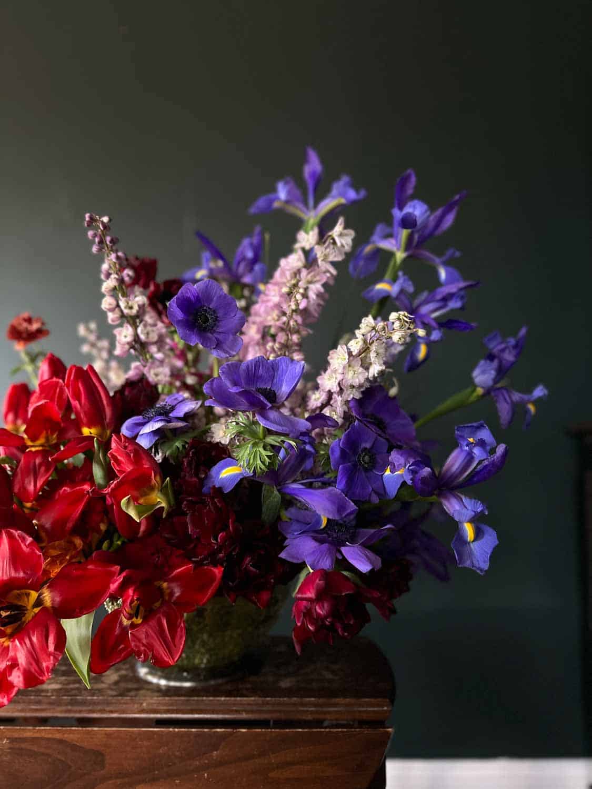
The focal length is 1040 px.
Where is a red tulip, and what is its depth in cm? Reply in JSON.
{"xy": [151, 604], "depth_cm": 86.2}
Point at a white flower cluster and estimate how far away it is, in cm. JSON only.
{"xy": [359, 363], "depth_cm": 89.0}
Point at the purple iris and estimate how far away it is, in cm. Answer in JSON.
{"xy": [448, 484], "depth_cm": 89.9}
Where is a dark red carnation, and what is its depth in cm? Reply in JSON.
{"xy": [328, 608], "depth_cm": 86.4}
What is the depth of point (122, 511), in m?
0.884
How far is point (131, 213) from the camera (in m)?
1.446
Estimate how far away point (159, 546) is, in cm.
89.0
